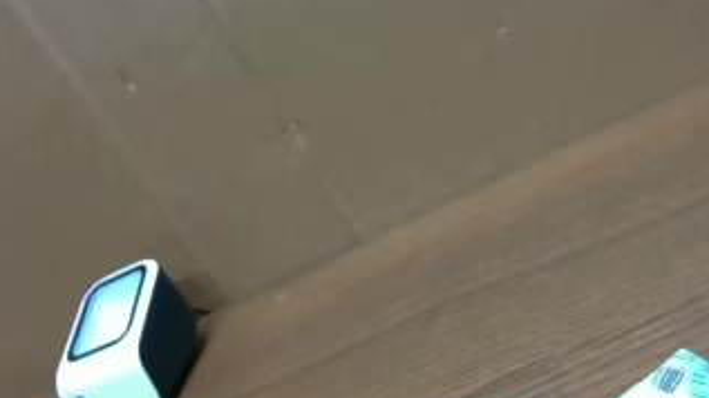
### I want to know how far the spot at pixel <399, 206> is from the camera. Answer in cm. Roughly is fine. Answer in JSON.
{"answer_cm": 65}

### How far does the camera sit from the spot at pixel <39, 97>, in cm? Roughly is fine. Answer in JSON.
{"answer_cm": 64}

### Which object has the greater depth, the spot at pixel <658, 34> or the spot at pixel <645, 220>? Answer in JSON.
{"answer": "spot at pixel <658, 34>"}

### What's the length of the vector from the spot at pixel <81, 280> to the spot at pixel <448, 88>, in cm? Roughly is fine. Answer in JSON.
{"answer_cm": 40}

### what is distance of the spot at pixel <81, 280> to the camera
Answer in cm. Roughly is fine. Answer in JSON.
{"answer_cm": 72}

